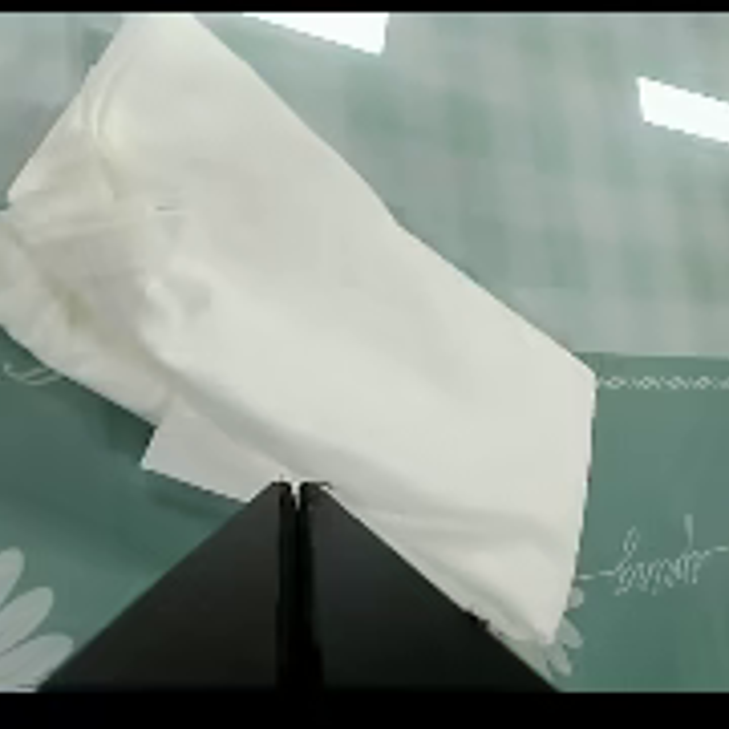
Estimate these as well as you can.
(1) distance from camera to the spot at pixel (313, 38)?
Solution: Close to 20.2 inches.
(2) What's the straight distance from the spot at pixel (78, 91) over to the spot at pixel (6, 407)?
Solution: I'd say 5.6 inches.
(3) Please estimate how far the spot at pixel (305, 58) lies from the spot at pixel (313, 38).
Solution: It's about 0.6 inches.
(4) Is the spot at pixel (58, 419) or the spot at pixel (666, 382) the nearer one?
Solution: The spot at pixel (58, 419) is closer to the camera.
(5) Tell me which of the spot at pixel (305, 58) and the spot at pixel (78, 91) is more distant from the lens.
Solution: The spot at pixel (305, 58), by depth.
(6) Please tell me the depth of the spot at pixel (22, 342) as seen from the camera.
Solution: Around 14.2 inches.
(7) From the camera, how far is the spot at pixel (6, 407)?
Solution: It's roughly 14.2 inches from the lens.
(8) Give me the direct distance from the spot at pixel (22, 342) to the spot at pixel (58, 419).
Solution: ~1.3 inches
